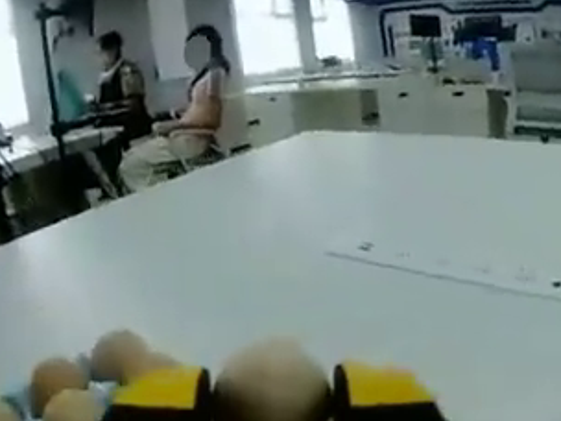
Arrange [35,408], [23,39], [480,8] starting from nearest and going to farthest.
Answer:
[35,408] → [23,39] → [480,8]

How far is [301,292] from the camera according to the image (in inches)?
13.56

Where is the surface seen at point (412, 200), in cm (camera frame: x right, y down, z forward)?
(18.2, -1.3, 51.4)

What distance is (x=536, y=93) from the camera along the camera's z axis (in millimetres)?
1826

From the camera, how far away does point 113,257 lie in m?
0.45

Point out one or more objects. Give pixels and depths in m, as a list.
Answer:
- tan egg [272,403]: 0.103 m

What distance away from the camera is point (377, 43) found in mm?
6000

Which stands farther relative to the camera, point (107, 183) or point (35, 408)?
point (107, 183)

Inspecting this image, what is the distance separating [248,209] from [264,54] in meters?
5.19

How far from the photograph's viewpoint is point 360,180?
62.9 centimetres

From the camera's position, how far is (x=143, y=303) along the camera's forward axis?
13.75 inches

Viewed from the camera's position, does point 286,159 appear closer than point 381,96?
Yes

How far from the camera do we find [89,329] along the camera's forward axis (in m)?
0.31

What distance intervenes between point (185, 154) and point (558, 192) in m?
1.91

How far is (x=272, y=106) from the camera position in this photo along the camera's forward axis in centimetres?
325.5

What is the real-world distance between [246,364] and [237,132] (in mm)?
3640

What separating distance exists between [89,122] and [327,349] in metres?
1.74

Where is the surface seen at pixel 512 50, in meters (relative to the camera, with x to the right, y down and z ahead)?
(1.349, -0.899, 1.808)
